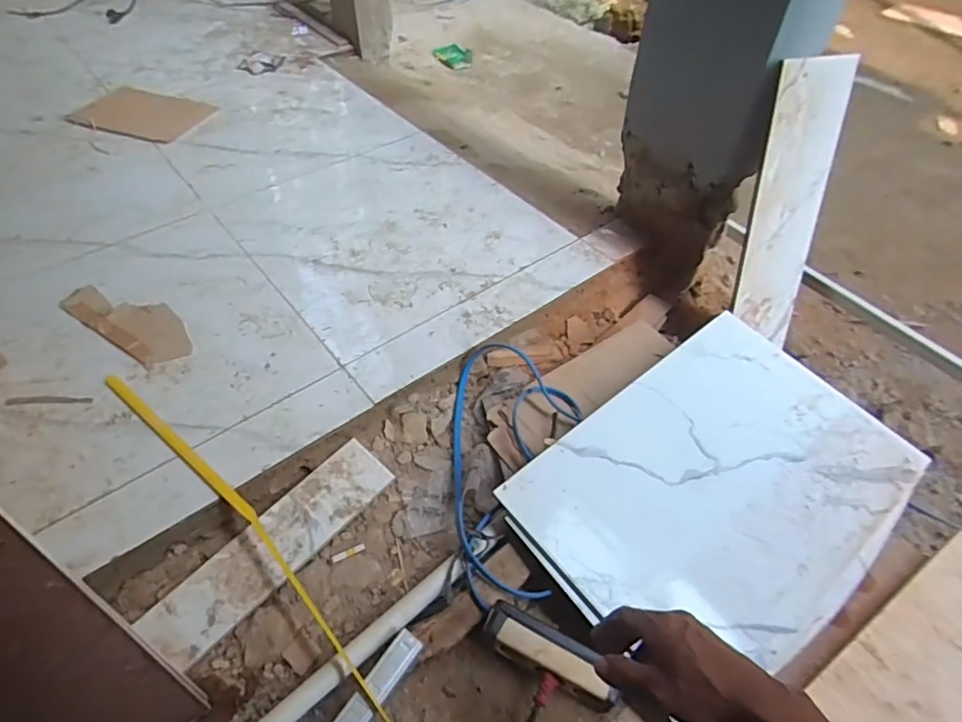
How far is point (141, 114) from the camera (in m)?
1.338
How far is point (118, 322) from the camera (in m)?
0.889
